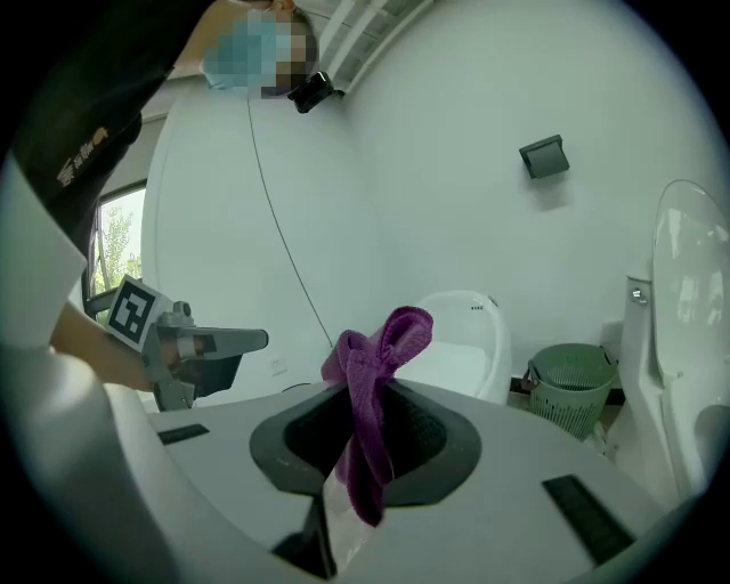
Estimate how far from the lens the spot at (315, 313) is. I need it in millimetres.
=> From the lens, the spot at (315, 313) is about 1011 millimetres away.
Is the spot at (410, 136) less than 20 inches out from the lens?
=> Nope.
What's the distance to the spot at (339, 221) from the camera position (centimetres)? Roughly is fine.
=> In this image, the depth of the spot at (339, 221) is roughly 114 centimetres.
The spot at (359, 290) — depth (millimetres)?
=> From the viewpoint of this photo, the spot at (359, 290) is 1191 millimetres away.
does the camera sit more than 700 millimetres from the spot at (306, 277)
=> Yep.
